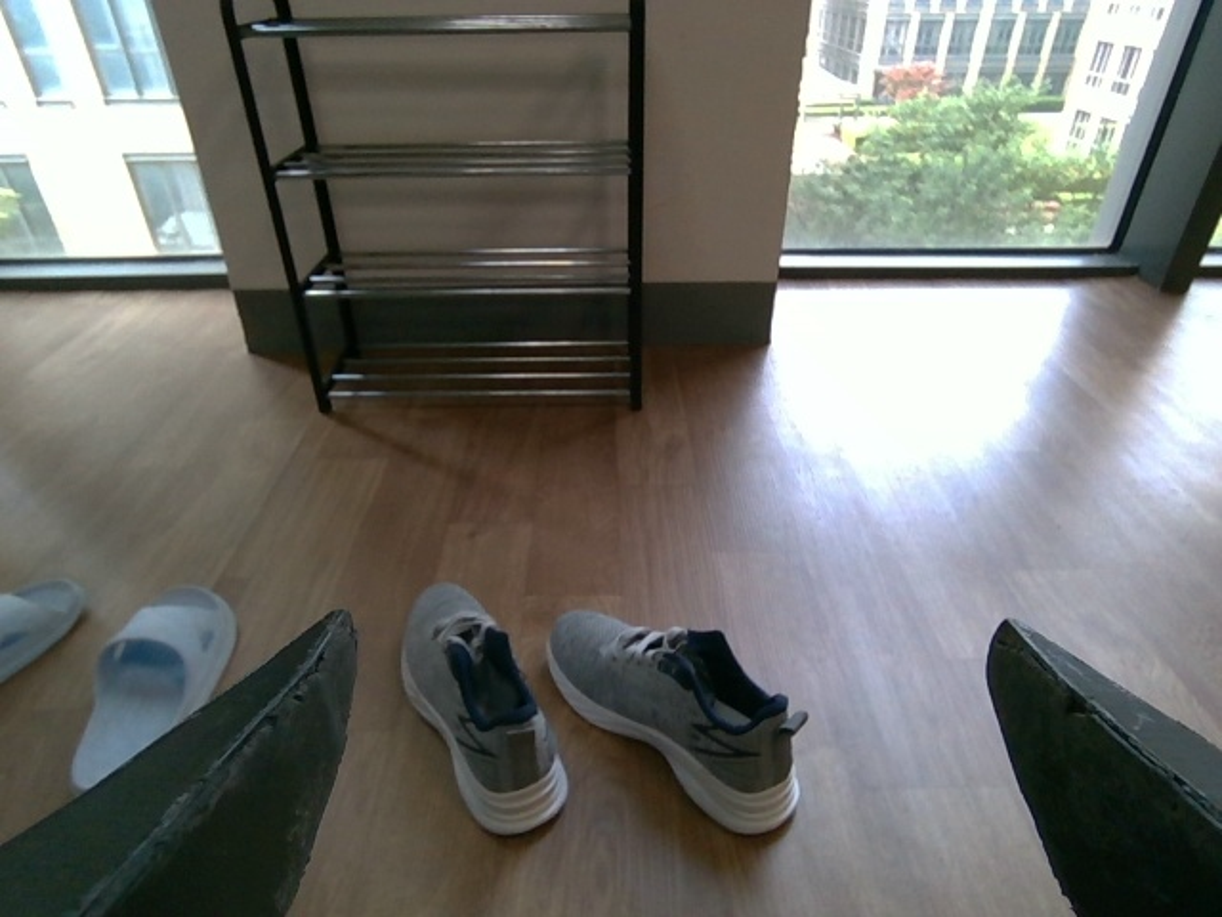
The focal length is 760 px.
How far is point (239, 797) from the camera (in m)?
0.072
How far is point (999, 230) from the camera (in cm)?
180.2
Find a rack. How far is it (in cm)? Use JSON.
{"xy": [569, 367], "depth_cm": 134.2}
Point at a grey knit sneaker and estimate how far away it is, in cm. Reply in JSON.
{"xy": [464, 682], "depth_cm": 59.9}
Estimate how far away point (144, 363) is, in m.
1.380
